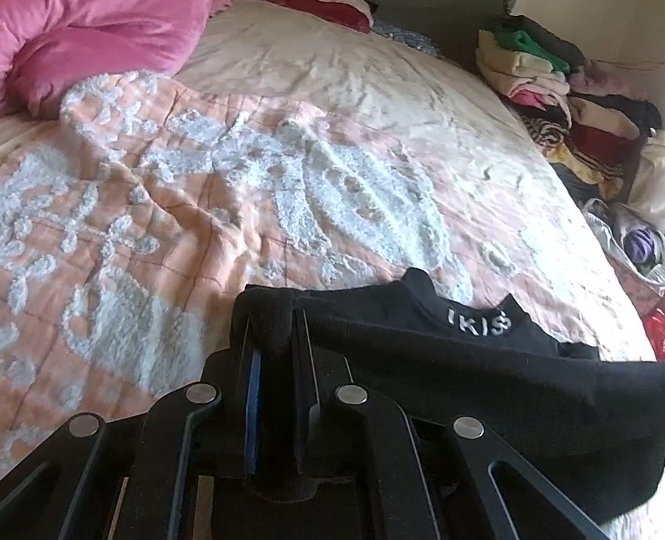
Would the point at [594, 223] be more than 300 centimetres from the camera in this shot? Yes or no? No.
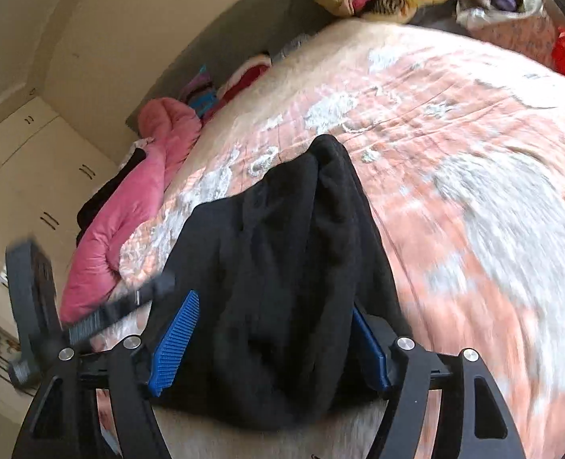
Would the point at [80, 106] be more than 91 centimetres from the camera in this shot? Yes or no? Yes.
